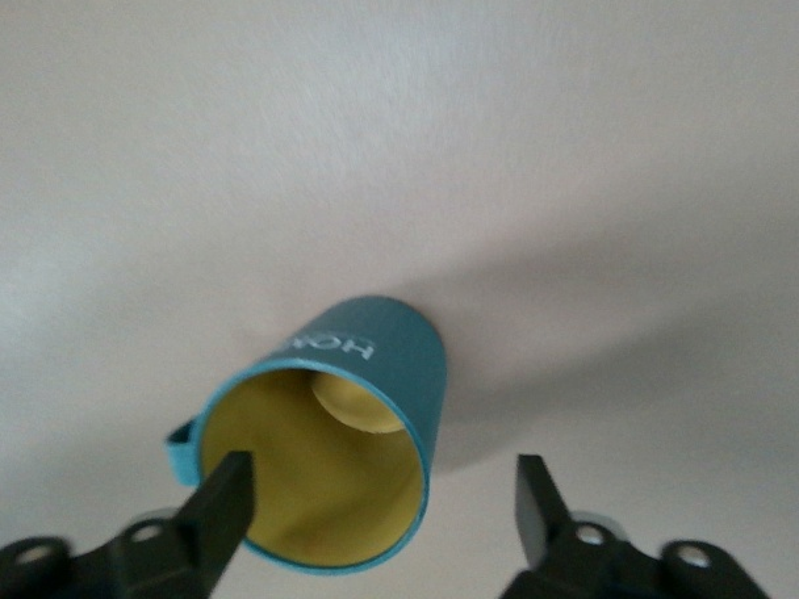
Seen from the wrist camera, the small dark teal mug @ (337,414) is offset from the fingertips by 32 millimetres left.
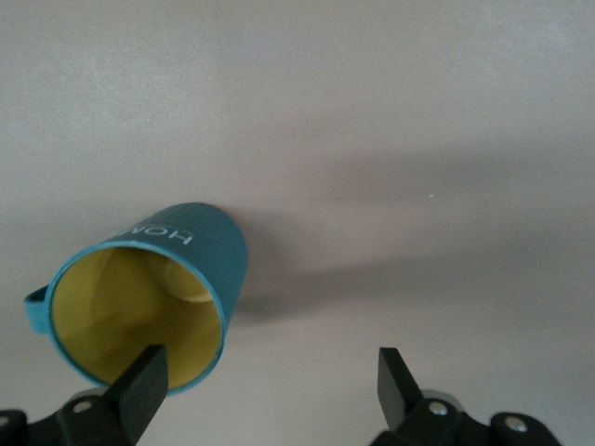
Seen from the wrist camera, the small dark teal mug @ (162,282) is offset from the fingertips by 90 millimetres left.
